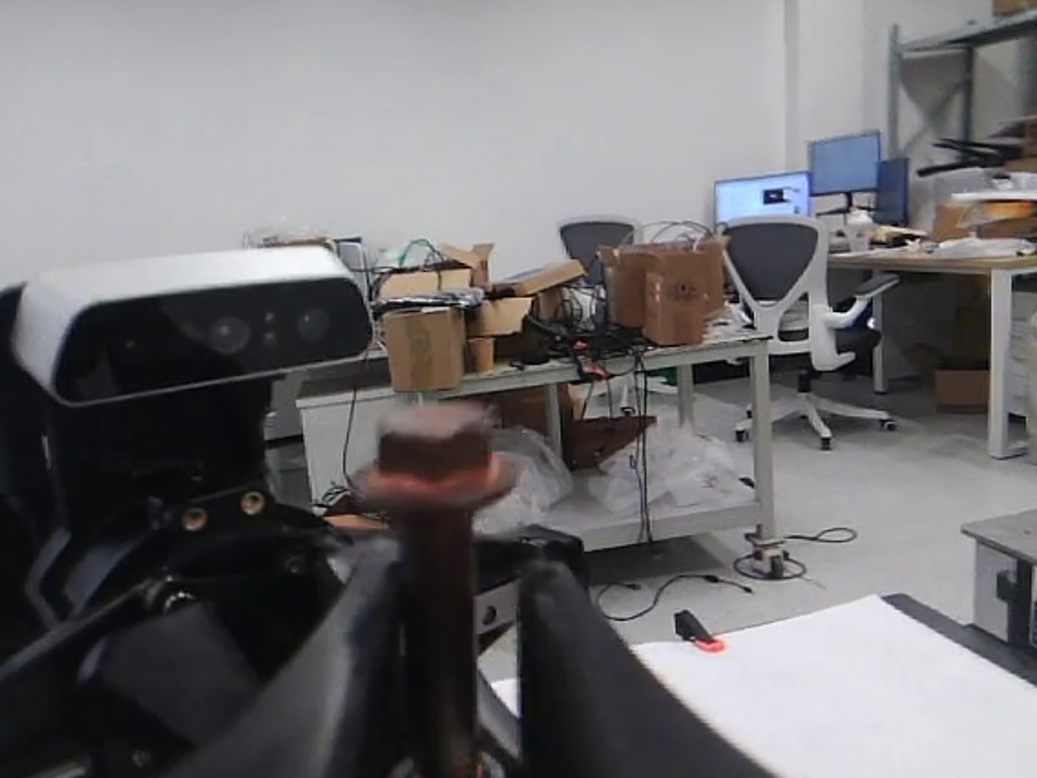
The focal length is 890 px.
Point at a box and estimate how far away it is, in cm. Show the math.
Pixel: (426, 338)
Edge pixels: (388, 351), (465, 346)
Span in the image = sqrt((465 - 388)^2 + (351 - 346)^2) = 77 px
Real span: about 19.8 cm
Depth = focal length * real span / span in the image = 890 * 19.8 / 77 = 228.9 cm
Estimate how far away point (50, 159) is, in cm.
337.2
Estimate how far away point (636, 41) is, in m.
3.779
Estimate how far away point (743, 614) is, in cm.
229.9
